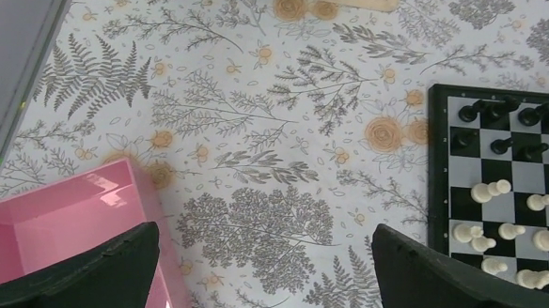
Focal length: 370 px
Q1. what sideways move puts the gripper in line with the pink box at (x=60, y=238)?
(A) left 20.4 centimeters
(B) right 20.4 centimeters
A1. A

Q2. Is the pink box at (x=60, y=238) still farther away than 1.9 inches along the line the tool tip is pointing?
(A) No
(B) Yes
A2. B

